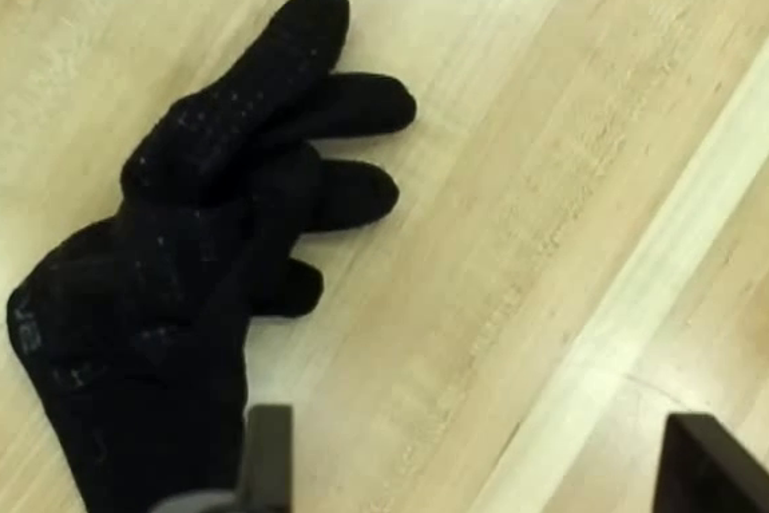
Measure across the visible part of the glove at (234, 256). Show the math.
Physical span ≈ 17.5 cm
Edge pixels: (66, 454), (387, 77)
Span in pixels = sqrt((387 - 66)^2 + (454 - 77)^2) = 495 px
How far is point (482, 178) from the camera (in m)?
0.368
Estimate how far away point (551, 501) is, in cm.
38.7
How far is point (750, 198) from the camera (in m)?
0.385
